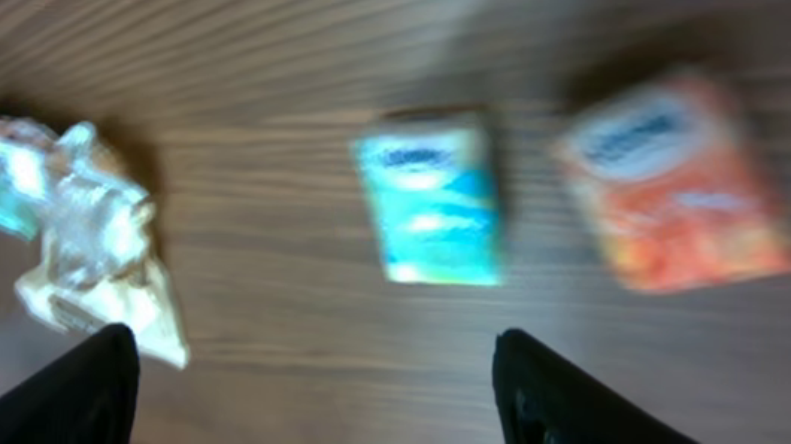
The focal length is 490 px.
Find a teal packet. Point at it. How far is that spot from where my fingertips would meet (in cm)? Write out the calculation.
Where the fingertips would meet: at (326, 351), depth ≈ 9.5 cm
Teal packet: at (423, 152), depth ≈ 19.6 cm
Forward = object depth - fingertip depth = 19.6 - 9.5 = 10.1 cm
Right of the fingertips ≈ 3.9 cm
Down from the fingertips ≈ -4.3 cm
Straight-line distance = √(forward² + right² + down²) = √(10.1² + 3.9² + (-4.3)²) = 11.6 cm
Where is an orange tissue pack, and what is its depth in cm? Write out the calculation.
Position in the image: (678, 203)
Opposite edges: (628, 92), (712, 283)
Size in pixels = √((712 - 628)² + (283 - 92)²) = 209 px
Actual size ≈ 7.4 cm
Distance from the camera = focal length × actual size / size in pixels = 490 × 7.4 / 209 = 17.3 cm
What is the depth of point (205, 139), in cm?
28.2
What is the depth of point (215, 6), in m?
0.240
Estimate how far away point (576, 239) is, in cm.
21.3
